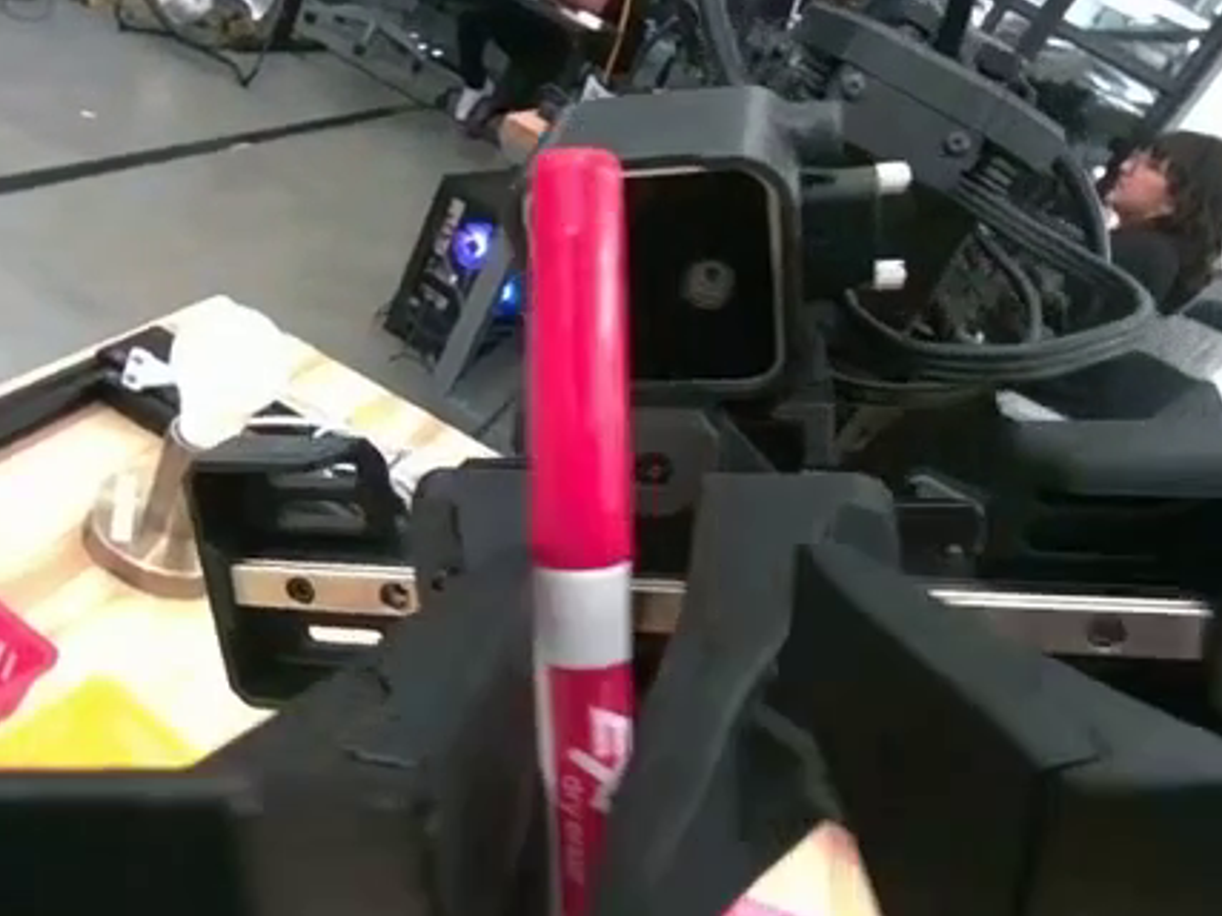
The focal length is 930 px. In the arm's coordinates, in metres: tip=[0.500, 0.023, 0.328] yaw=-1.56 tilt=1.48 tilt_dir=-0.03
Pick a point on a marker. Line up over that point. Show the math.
Marker: pixel (576, 393)
Where the gripper would land: (630, 669)
Error right in the image ≈ -0.020 m
Error up in the image ≈ 0.002 m
Image right, in the arm's axes = (cos(yaw), sin(yaw)) = (cos(-1.56), sin(-1.56)) = (0.011, -1.000)
Image up, in the arm's axes = (-sin(yaw), cos(yaw)) = (1.000, 0.011)
Move = error right × image right + error up × image up = -0.020 × (0.011, -1.000) + 0.002 × (1.000, 0.011) = (0.002, 0.020) m
Target = tip + move = (0.500, 0.023) + (0.002, 0.020) = (0.502, 0.043) m
Distance to move = √(0.002² + 0.020²) = 0.02010 m
Lined up to begin with (within 0.02 m)? 0.02010 ≥ 0.02, so no
